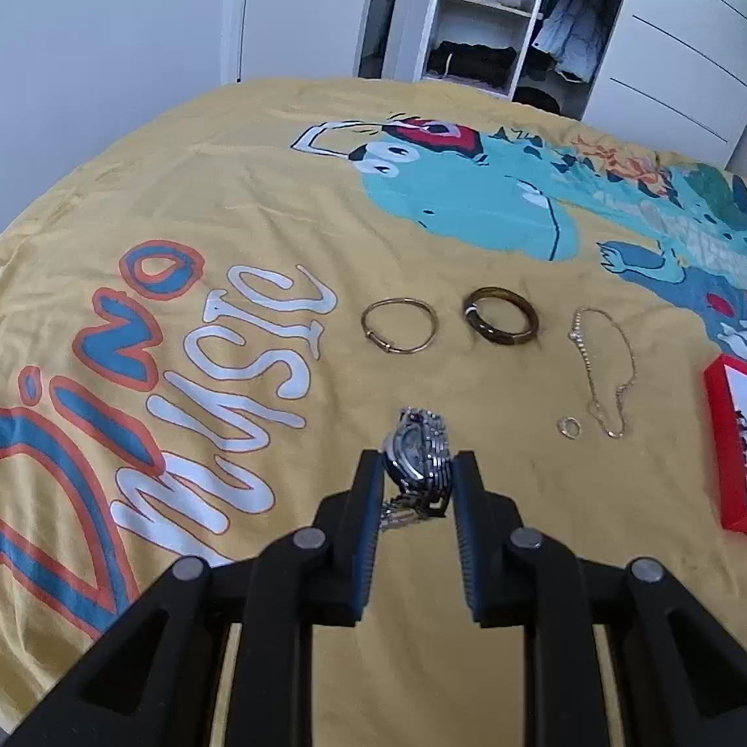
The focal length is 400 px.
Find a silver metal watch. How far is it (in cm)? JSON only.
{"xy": [415, 448], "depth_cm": 12.0}
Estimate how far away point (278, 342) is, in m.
0.312
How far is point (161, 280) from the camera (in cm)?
33.0
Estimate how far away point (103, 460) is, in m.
0.206
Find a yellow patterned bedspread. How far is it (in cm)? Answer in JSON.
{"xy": [153, 374], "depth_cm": 26.1}
